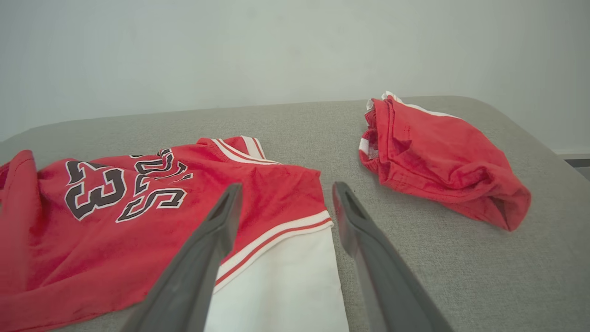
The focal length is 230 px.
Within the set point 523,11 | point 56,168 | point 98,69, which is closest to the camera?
point 56,168

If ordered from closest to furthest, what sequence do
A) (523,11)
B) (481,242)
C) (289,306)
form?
1. (289,306)
2. (481,242)
3. (523,11)

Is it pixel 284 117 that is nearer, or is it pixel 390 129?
pixel 390 129

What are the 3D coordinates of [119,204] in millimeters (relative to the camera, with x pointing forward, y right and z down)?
(234, -185, 40)

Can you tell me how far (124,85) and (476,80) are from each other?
3.086ft

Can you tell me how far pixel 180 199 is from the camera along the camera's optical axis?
0.735 feet

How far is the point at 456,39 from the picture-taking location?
51.3 cm

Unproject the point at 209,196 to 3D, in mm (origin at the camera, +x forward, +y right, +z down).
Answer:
(236, -89, 32)

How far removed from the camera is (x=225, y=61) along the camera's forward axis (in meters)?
0.56

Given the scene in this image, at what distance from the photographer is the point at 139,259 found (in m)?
0.20

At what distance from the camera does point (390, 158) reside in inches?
9.10

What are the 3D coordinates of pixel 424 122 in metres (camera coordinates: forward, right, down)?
(0.282, 0.164, -0.055)

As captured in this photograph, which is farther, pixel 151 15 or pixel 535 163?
pixel 151 15

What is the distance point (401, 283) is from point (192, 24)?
0.63 meters

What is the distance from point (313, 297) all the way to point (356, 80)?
1.767 ft

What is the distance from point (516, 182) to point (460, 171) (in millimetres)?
42

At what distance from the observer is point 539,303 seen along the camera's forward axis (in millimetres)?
171

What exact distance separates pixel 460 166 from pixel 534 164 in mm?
175

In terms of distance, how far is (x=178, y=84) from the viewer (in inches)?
23.63

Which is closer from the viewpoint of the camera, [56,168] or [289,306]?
[289,306]

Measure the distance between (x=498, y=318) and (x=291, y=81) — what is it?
569 millimetres

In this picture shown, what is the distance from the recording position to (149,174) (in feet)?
0.89

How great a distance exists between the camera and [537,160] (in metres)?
0.30
